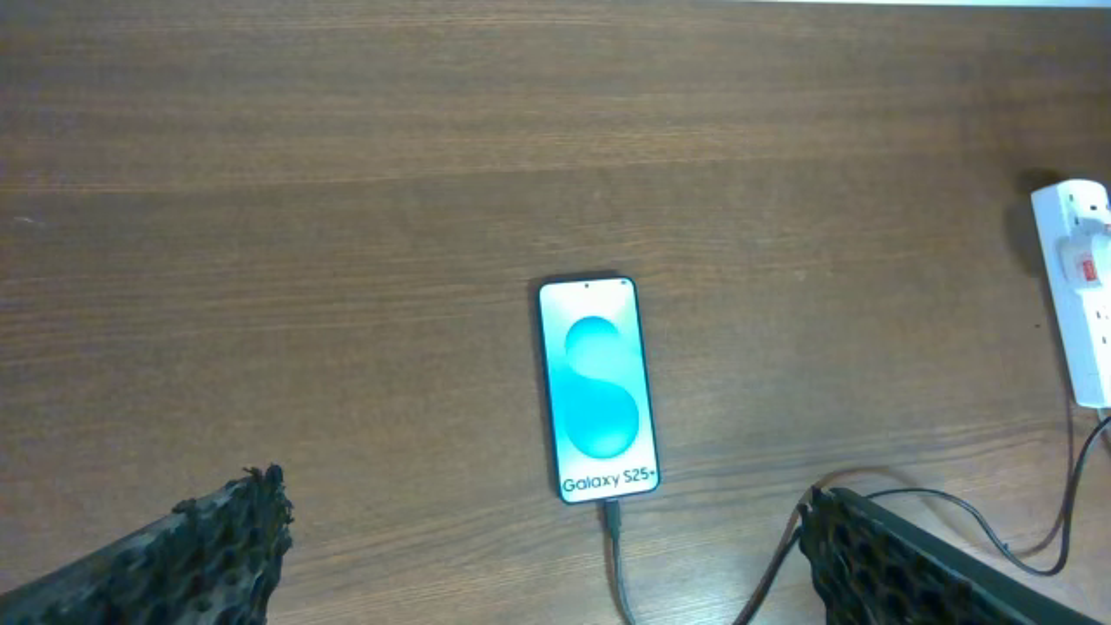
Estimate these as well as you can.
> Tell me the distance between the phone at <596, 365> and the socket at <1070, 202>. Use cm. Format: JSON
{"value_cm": 47.3}
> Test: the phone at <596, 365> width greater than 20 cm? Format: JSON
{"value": false}
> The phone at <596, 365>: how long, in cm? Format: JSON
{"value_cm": 15.7}
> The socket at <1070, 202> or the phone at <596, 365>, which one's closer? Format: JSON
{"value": "phone"}
